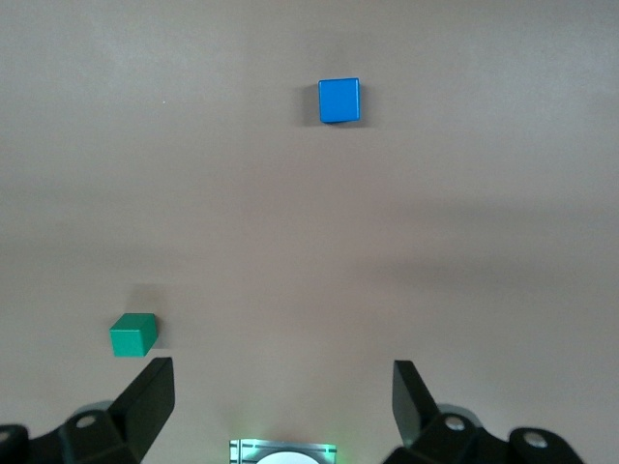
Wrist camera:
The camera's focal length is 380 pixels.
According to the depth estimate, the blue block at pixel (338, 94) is 455 millimetres from the camera.
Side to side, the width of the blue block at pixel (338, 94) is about 50 millimetres.
